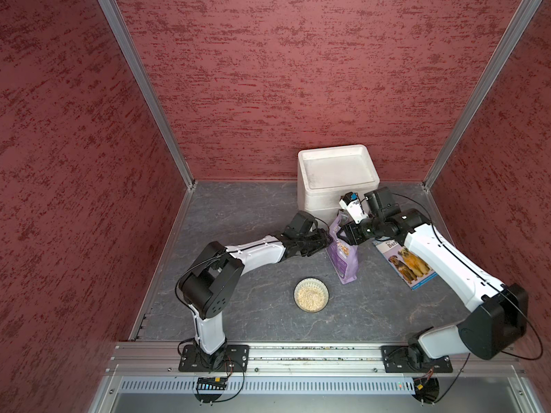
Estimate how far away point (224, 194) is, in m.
1.19
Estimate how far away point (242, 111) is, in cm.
98.2
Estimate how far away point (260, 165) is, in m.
1.20
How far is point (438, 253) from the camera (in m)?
0.50
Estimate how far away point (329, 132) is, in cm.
105.2
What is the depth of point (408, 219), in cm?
56.7
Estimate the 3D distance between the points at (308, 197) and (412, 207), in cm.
55.4
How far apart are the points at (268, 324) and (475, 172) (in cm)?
93.6
